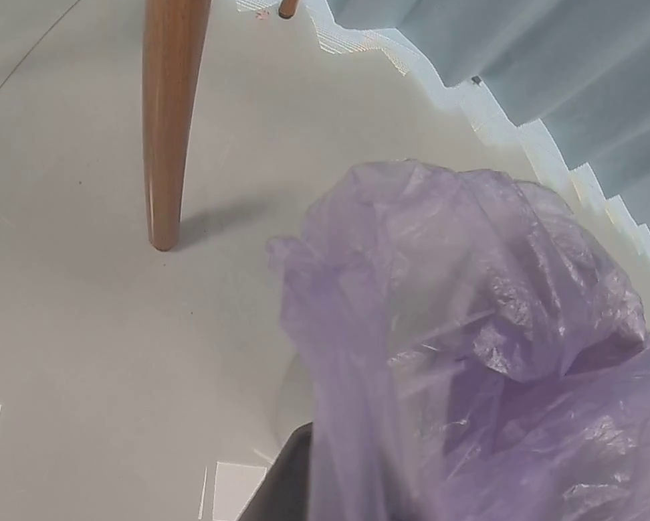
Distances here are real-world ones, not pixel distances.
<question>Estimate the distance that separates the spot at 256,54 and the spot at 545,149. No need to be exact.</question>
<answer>About 67 cm</answer>
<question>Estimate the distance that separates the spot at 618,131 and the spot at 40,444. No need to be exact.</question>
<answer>About 99 cm</answer>
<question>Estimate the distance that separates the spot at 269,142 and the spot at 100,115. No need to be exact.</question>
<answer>About 19 cm</answer>
